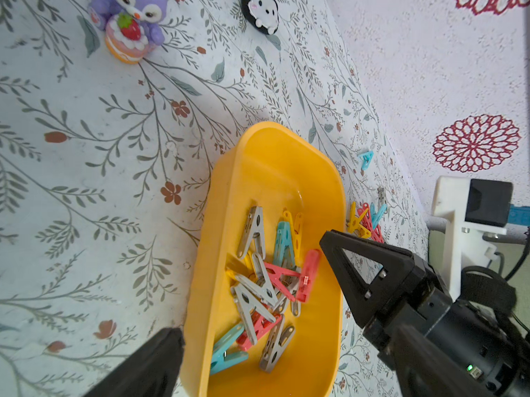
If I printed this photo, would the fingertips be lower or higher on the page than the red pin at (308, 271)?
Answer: The fingertips are lower in the photo.
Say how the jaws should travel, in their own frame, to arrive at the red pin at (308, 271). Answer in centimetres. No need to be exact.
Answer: In the gripper's frame, the offset from the fingertips to the red pin at (308, 271) is 2 cm to the right, 9 cm down and 14 cm forward.
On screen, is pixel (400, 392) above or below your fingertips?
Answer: In the picture, pixel (400, 392) is below the fingertips.
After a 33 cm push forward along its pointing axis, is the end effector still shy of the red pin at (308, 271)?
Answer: Nope
